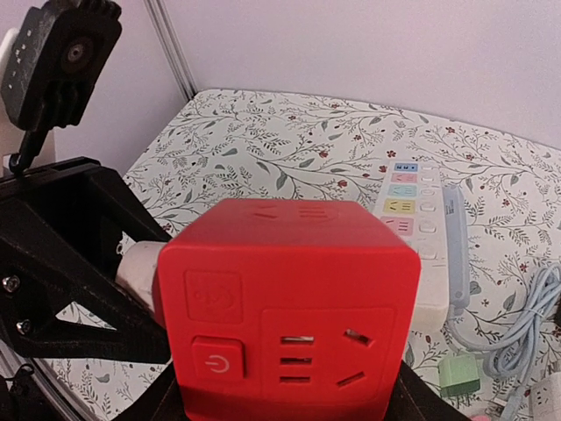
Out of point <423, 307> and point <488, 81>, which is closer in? Point <423, 307>
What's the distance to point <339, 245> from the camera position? Roughly 6.1 cm
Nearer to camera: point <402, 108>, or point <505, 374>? Point <505, 374>
